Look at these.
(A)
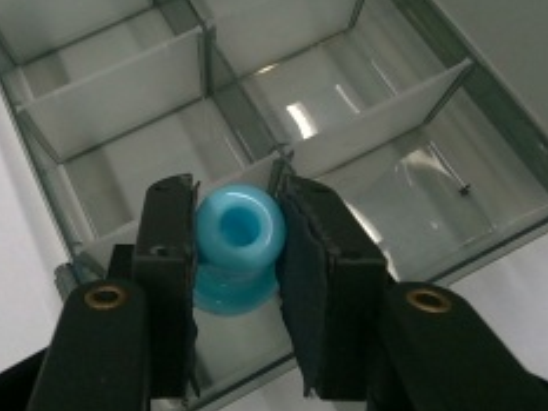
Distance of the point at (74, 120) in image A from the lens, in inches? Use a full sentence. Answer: The estimated depth of the point at (74, 120) in image A from the camera is 6.3 inches.
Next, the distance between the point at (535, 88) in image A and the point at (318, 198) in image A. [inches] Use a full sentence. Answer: The direct distance between the point at (535, 88) in image A and the point at (318, 198) in image A works out to 5.8 inches.
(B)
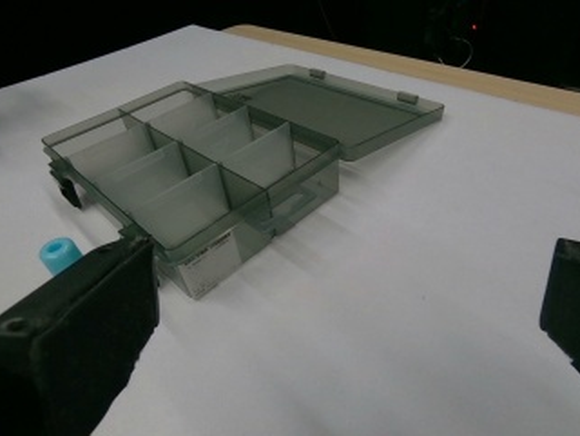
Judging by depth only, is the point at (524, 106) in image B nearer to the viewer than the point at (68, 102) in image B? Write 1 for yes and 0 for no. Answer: 1
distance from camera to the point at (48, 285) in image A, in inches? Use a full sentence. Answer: The scene depth at the point at (48, 285) in image A is 6.6 inches.
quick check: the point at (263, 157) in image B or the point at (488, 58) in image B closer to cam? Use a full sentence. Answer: Weighing the point at (263, 157) in image B against the point at (488, 58) in image B for camera distance, the nearer is the point at (263, 157) in image B.
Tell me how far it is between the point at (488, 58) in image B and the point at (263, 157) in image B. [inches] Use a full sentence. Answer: Measured in 3D, the distance from the point at (488, 58) in image B to the point at (263, 157) in image B is 59.2 inches.
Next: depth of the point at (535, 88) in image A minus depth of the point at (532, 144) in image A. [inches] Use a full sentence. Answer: Depth-wise, the point at (535, 88) in image A exceeds the point at (532, 144) in image A by 1.8 inches.
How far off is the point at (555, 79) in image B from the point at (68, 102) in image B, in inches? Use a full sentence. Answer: The distance separating the point at (68, 102) in image B and the point at (555, 79) in image B is roughly 57.6 inches.
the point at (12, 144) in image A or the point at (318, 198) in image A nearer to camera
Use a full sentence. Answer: Out of the point at (12, 144) in image A and the point at (318, 198) in image A, closest to the camera is the point at (318, 198) in image A.
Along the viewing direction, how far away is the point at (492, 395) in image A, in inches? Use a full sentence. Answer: The depth of the point at (492, 395) in image A is 2.2 inches.
